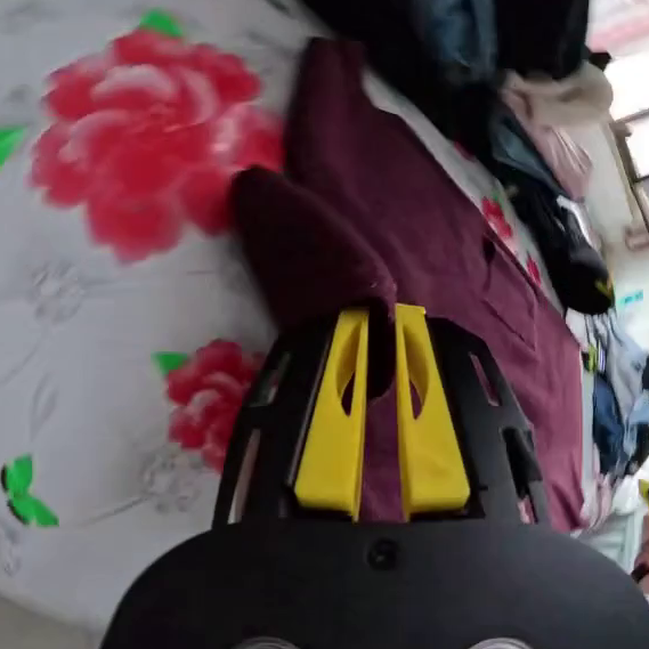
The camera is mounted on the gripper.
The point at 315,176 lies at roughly forty-one centimetres from the camera.
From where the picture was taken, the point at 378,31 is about fifty-two centimetres away.
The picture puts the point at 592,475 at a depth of one hundred four centimetres.
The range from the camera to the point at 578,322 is one hundred thirty-three centimetres.
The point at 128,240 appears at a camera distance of thirty centimetres.
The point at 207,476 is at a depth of thirty centimetres.
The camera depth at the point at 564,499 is seventy-two centimetres.
